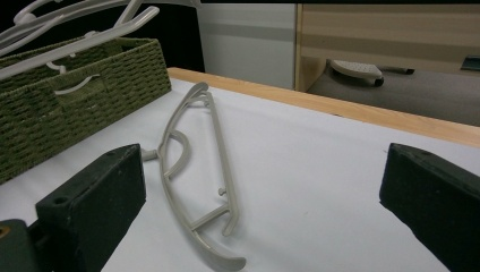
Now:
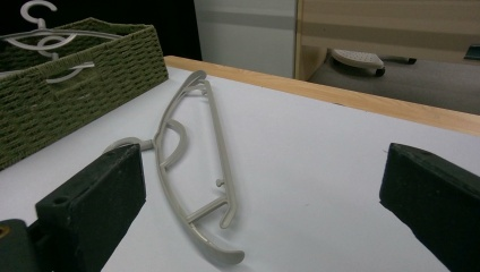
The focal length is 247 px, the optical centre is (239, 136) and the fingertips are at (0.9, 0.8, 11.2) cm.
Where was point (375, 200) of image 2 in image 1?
[374, 205]
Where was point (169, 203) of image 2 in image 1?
[173, 211]
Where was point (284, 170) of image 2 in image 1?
[284, 179]
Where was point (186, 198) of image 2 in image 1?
[189, 207]
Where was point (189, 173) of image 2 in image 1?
[192, 183]
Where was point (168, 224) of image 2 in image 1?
[172, 232]
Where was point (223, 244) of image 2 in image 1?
[225, 251]
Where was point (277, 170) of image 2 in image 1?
[278, 179]
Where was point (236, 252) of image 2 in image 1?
[237, 258]
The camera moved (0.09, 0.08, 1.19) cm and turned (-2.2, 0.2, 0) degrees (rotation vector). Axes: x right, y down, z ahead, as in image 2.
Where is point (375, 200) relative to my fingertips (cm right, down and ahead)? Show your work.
Same point in image 1: (374, 205)
Lens distortion: small
With the camera's turn undone = (374, 205) rotated by (2.2, -0.2, 0) degrees = (372, 195)
Parallax in y = 195 - 200 = -5 px, too small to triangulate
Estimated depth: about 27.1 cm
Right of the camera: about 15.1 cm
Down from the camera: about 7.0 cm
Offset = (right, down, depth) - fingertips = (15.1, 7.0, 27.1) - (0.9, 0.8, 11.2) = (14.2, 6.2, 15.9) cm
Between the fingers? no
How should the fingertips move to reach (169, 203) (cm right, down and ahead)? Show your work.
Same point in image 1: (173, 211)
Lens distortion: small
With the camera's turn undone = (173, 211) rotated by (2.2, -0.2, 0) degrees = (173, 201)
Parallax in x = 173 - 169 = 4 px, too small to triangulate
Estimated depth: about 29.2 cm
Right of the camera = (x - centre x) * depth / focal length = (169 - 239) * 29.2 / 247 = -8.3 cm
Down from the camera = (y - centre y) * depth / focal length = (203 - 136) * 29.2 / 247 = 7.9 cm
Offset = (right, down, depth) - fingertips = (-8.3, 7.9, 29.2) - (0.9, 0.8, 11.2) = (-9.2, 7.1, 18.0) cm
Between the fingers? no
